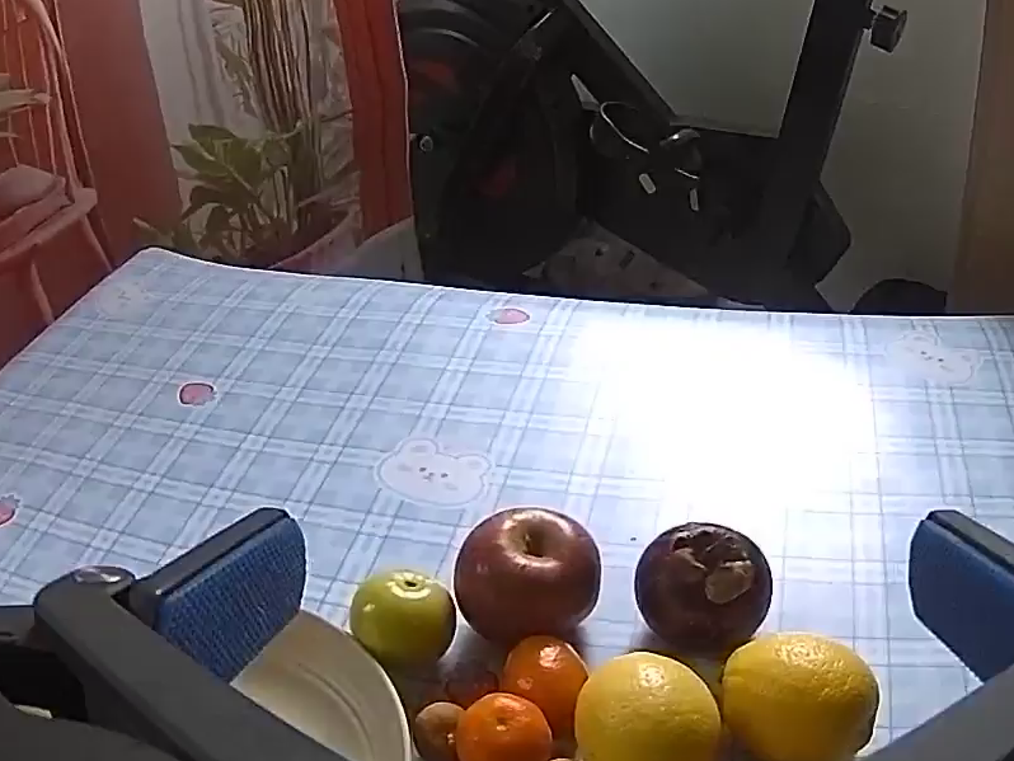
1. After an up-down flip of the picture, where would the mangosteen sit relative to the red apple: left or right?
Right
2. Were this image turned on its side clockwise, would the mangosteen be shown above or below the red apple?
Below
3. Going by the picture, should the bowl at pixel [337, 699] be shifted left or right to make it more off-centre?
Left
